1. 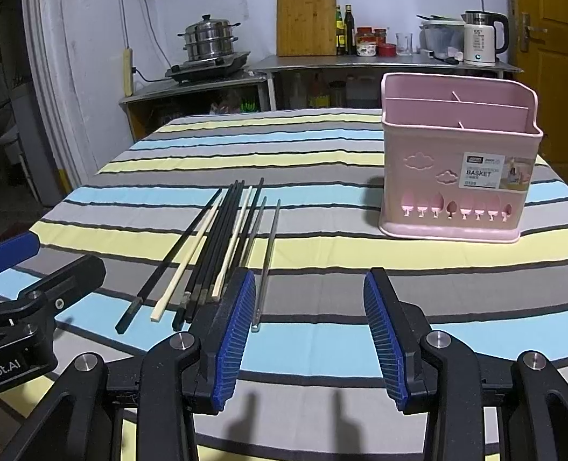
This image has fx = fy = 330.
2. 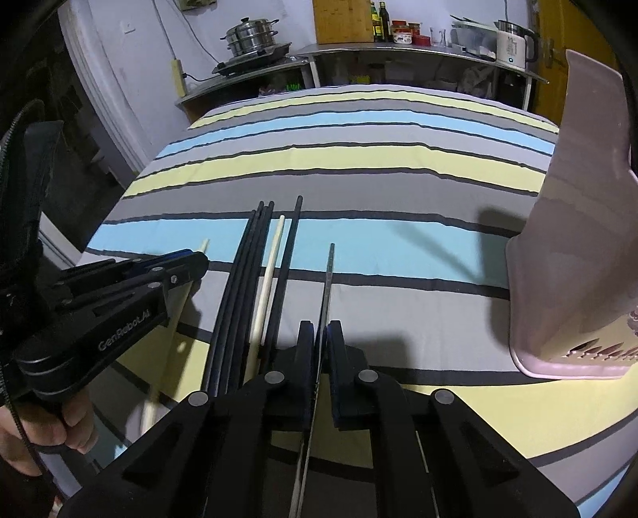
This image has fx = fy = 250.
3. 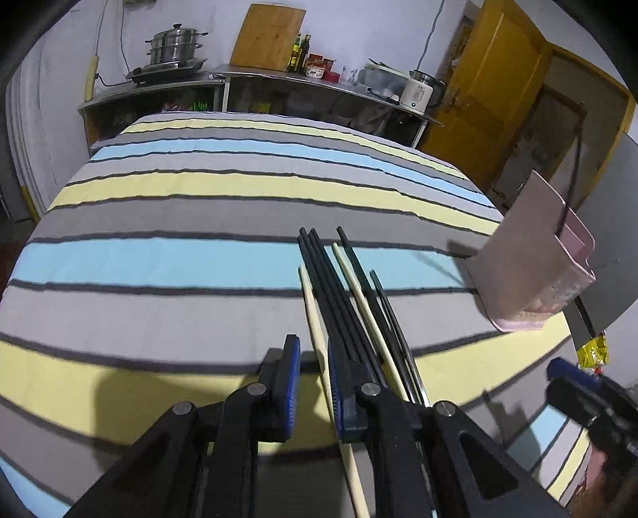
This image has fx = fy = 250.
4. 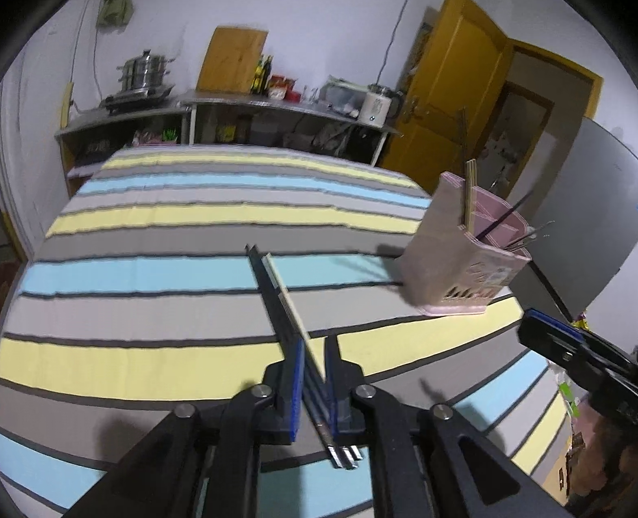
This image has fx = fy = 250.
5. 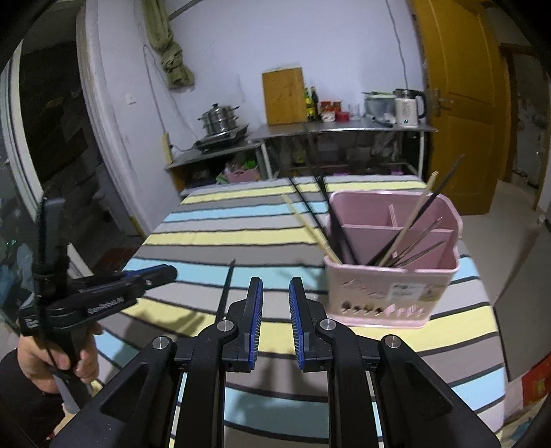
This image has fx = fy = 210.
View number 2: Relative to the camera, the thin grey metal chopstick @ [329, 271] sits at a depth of 15 cm.
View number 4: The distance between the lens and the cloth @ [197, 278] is 22 cm.
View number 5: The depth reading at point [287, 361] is 22 cm.
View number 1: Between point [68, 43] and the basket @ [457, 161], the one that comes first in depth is the basket @ [457, 161].
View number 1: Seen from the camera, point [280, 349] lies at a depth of 22 cm.
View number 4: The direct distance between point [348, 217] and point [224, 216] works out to 19 cm.
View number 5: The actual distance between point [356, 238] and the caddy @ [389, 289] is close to 7 cm.
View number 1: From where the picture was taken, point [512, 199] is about 25 cm away.
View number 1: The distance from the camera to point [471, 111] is 26 cm.
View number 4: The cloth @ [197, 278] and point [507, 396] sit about 38 cm from each other.
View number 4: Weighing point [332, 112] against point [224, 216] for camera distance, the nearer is point [224, 216].
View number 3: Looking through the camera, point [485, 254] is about 23 cm away.
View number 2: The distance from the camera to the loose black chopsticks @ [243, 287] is 15 cm.
